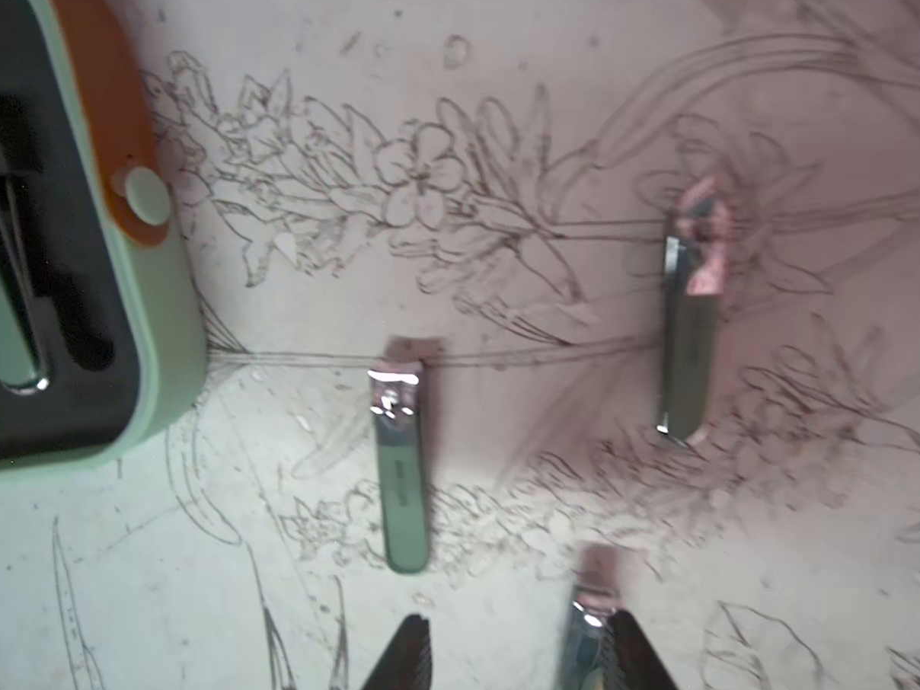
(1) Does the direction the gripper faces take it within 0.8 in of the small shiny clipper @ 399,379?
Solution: no
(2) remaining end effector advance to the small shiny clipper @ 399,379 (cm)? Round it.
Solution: approximately 5 cm
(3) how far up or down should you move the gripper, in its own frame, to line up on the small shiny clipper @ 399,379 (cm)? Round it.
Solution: 3 cm up
